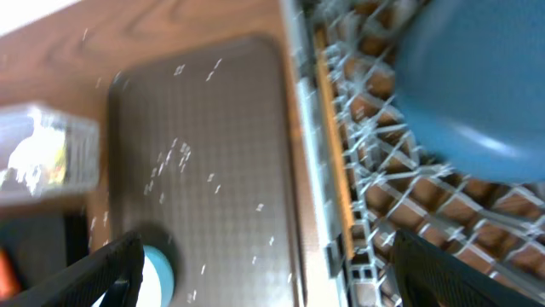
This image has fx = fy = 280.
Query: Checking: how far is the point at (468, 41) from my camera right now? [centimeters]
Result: I'd say 22.2 cm.
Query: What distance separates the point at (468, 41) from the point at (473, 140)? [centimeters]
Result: It's about 8.0 cm.
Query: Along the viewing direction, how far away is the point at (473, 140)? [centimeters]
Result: Approximately 22.2 cm.
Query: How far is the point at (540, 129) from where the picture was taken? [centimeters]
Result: The depth is 20.6 cm.
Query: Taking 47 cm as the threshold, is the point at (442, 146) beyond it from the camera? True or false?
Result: false
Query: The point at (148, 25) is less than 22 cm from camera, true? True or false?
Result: false
